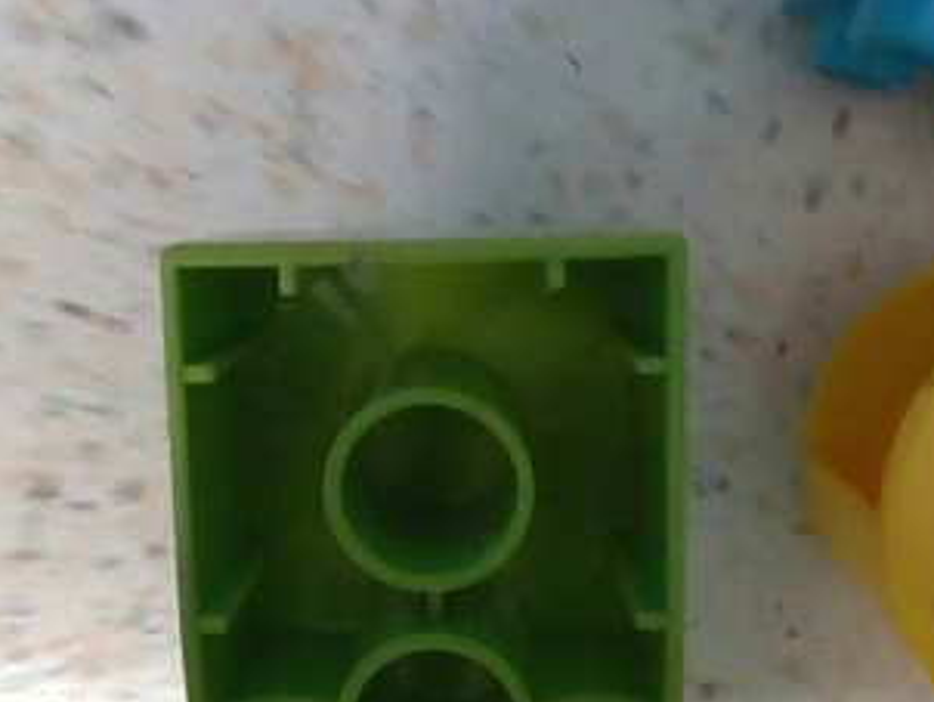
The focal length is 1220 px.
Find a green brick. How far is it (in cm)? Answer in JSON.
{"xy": [431, 462], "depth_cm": 8.6}
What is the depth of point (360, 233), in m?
0.12
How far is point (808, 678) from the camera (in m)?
0.12
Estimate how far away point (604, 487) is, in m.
0.09
